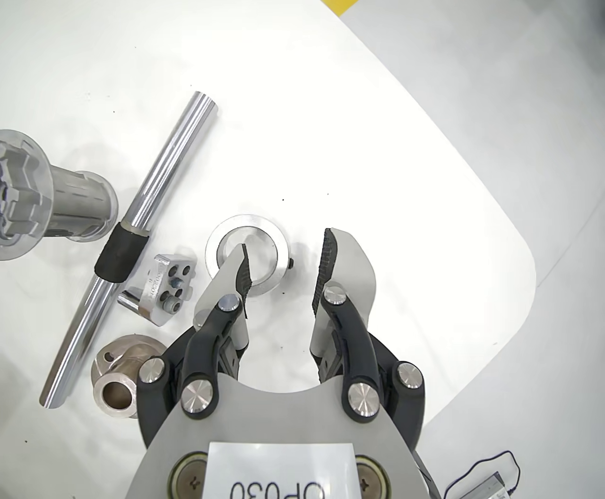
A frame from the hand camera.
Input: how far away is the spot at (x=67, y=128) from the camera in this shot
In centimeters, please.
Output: I'd estimate 13.7 centimeters.
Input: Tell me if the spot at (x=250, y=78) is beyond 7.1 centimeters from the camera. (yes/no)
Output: Yes.
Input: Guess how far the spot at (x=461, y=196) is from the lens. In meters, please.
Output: Maybe 0.150 meters.
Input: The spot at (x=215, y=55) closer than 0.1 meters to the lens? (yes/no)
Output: No.
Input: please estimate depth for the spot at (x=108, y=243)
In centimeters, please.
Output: I'd say 12.7 centimeters.
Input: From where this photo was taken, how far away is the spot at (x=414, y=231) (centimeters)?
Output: 15.0 centimeters.
